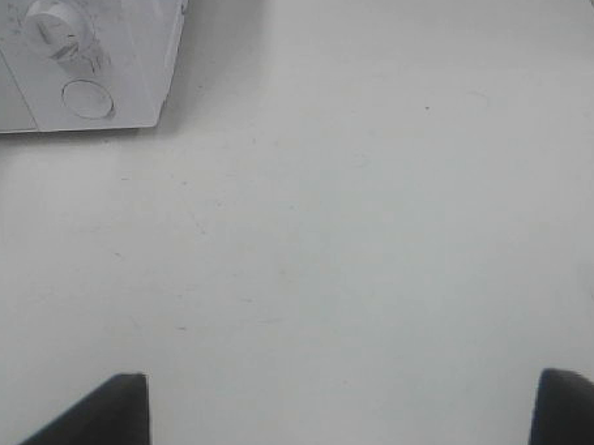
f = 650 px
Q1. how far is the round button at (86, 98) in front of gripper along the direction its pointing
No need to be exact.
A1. About 40 cm

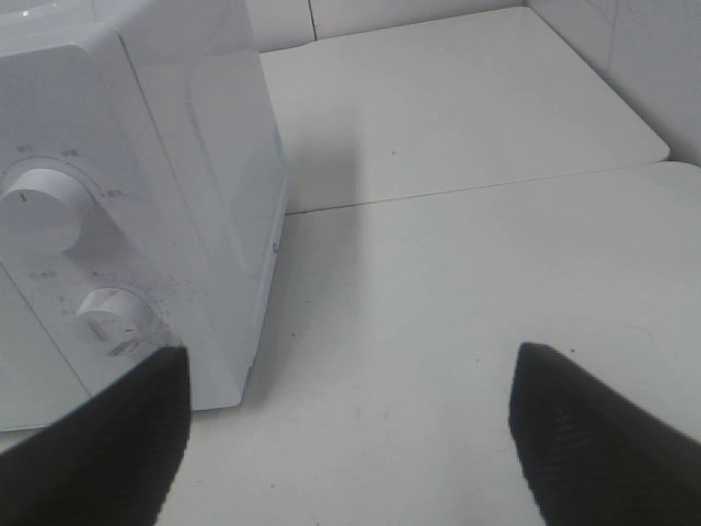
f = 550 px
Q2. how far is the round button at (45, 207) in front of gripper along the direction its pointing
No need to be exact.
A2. About 14 cm

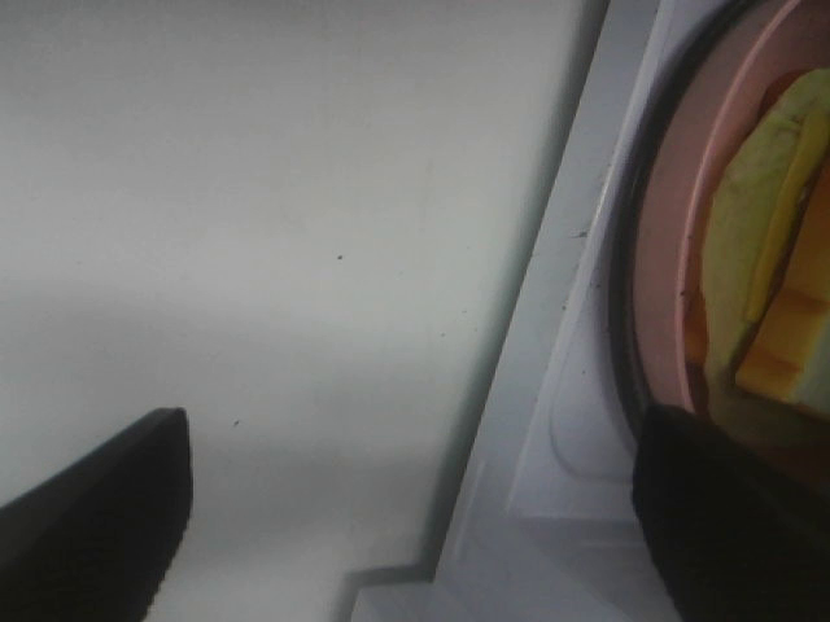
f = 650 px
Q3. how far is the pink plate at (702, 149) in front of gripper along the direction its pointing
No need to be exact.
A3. About 11 cm

